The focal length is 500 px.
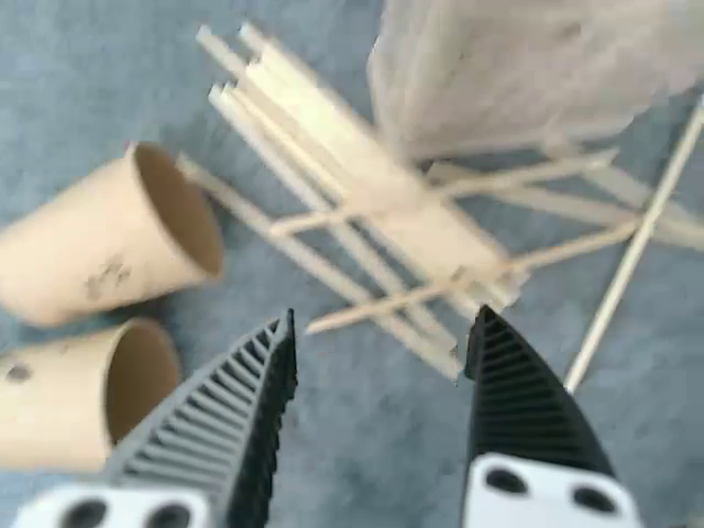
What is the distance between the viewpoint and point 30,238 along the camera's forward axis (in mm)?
225

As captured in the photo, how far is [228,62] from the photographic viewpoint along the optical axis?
28.1cm

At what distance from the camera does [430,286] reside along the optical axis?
277 mm

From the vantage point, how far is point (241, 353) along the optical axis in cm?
11.5

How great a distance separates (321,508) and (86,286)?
17.2 centimetres

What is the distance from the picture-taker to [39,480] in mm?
271

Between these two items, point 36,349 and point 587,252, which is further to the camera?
point 587,252

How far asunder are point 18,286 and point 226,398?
0.17 metres

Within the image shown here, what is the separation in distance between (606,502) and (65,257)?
8.59 inches

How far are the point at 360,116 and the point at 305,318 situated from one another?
0.12 m

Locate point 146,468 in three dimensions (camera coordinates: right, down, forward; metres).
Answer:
(-0.033, 0.033, 0.082)

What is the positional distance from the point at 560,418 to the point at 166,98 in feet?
0.86

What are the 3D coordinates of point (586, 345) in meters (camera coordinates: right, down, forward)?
(0.133, 0.045, 0.281)

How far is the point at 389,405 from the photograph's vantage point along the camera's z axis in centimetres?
27.7

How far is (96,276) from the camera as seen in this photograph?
0.21 meters

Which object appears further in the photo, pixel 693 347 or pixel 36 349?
pixel 693 347

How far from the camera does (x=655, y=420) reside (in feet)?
0.93

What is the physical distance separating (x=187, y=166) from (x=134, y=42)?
7.6cm

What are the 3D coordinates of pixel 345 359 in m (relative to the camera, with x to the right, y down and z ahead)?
(-0.003, 0.052, 0.276)

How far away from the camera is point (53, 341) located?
0.27 m
